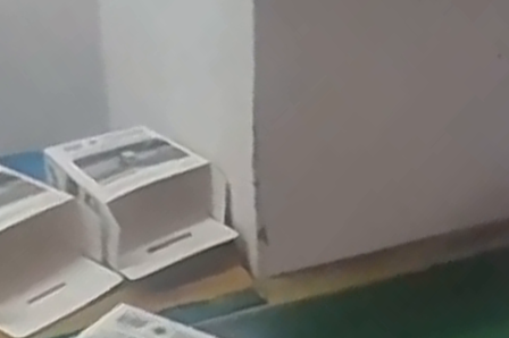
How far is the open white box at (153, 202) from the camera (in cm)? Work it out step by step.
Opposite edges: (87, 235), (223, 176)
Actual span ≈ 17.5 cm
Apparent span = √((223 - 87)² + (235 - 176)²) = 148 px
Focal length ≈ 860 px
Depth = focal length · actual span / apparent span = 860 · 17.5 / 148 = 101.7 cm
